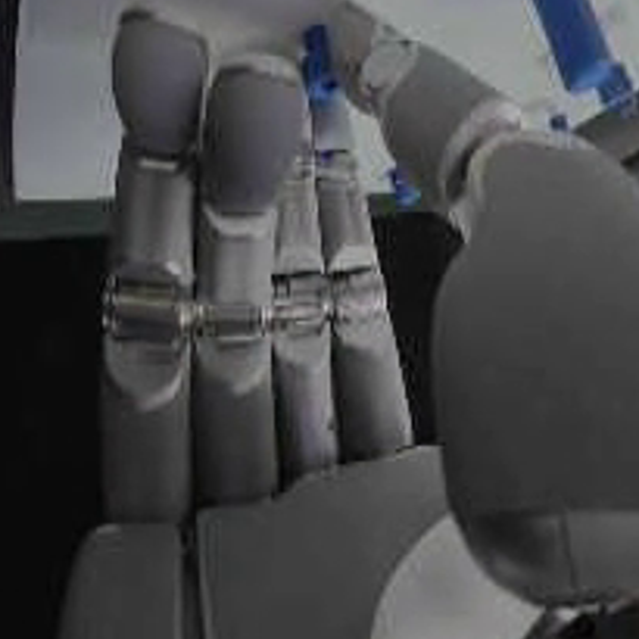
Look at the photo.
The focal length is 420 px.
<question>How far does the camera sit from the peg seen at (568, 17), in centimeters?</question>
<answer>approx. 8.6 centimetres</answer>
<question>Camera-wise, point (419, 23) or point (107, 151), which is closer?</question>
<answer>point (419, 23)</answer>
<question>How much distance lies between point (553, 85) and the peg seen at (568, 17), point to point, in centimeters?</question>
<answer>approx. 15.3 centimetres</answer>
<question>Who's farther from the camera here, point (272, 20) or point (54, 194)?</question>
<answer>point (54, 194)</answer>
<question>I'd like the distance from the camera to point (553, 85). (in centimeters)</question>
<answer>approx. 21.1 centimetres</answer>
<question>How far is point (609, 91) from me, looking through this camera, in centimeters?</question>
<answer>approx. 18.1 centimetres</answer>
